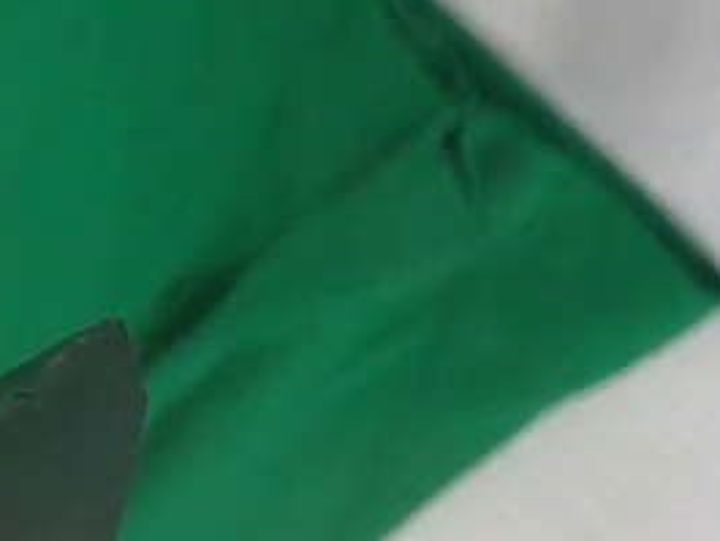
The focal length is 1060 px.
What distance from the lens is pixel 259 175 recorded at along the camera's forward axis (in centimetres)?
23.5

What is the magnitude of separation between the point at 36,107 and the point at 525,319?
0.12 metres

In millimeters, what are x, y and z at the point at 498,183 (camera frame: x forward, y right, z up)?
(226, 30, 19)

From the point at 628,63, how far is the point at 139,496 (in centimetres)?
15.6

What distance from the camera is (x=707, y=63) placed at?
22.9cm

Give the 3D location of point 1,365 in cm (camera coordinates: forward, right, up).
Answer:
(27.1, -8.7, -2.3)

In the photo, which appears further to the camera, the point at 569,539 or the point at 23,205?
the point at 569,539

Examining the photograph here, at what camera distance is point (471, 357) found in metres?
0.25

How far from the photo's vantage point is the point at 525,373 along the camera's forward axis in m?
0.25

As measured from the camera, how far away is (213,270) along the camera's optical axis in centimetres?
24.6

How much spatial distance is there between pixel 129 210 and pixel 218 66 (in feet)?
0.13

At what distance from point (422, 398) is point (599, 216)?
63mm

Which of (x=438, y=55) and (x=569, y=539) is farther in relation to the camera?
(x=569, y=539)

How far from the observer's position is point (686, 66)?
231mm

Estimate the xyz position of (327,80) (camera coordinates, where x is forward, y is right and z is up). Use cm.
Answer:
(22.4, -0.7, 4.0)

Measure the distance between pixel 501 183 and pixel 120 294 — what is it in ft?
0.30

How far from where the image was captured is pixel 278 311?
9.55 inches

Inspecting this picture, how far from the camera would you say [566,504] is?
0.29 m

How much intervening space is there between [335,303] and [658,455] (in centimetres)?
9.9

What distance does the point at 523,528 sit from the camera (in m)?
0.29
